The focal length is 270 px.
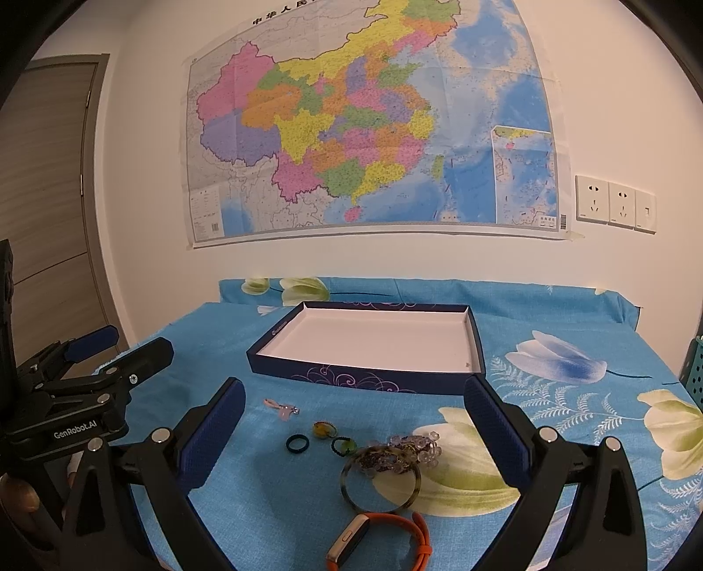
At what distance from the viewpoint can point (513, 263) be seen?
1.471 ft

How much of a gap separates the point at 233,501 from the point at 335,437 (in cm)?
11.6

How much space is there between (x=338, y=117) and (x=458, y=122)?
23.1 centimetres

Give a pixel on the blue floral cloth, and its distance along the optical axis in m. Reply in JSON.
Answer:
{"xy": [272, 505], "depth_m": 0.165}

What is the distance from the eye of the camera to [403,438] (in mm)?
228

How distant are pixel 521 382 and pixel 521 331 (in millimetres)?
129

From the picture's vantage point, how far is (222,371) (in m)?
0.348

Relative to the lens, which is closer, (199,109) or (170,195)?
(199,109)

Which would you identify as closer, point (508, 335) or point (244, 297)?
point (508, 335)

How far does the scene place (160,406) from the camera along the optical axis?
0.269 metres

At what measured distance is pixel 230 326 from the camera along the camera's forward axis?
48.2 centimetres

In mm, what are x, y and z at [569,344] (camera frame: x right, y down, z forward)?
(332, 62, 313)

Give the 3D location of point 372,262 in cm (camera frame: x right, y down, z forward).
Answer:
(4.0, -8.4, 54.1)

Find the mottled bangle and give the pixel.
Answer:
[380, 483]

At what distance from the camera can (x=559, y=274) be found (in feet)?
1.374

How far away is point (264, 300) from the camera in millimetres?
623

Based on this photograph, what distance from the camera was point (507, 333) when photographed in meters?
0.369

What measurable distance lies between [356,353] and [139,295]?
1088 mm

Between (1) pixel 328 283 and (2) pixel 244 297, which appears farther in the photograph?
(2) pixel 244 297
